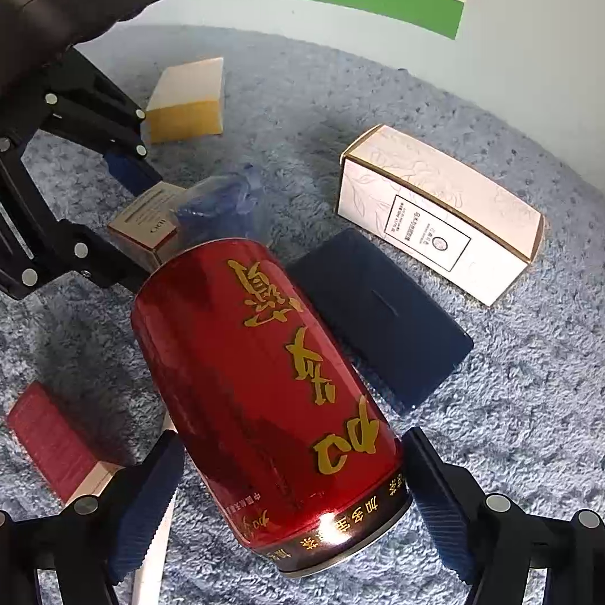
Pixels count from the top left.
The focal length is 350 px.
A grasp on the red can at pixel x=292, y=446 requires a jaw opening of about 6 cm.
Looking at the red can at pixel x=292, y=446 and the small white-and-cream cardboard box at pixel x=405, y=192, what sits nearer the lens is the red can.
The vector from the small white-and-cream cardboard box at pixel x=405, y=192 to the red can at pixel x=292, y=446 has a length of 14 cm.
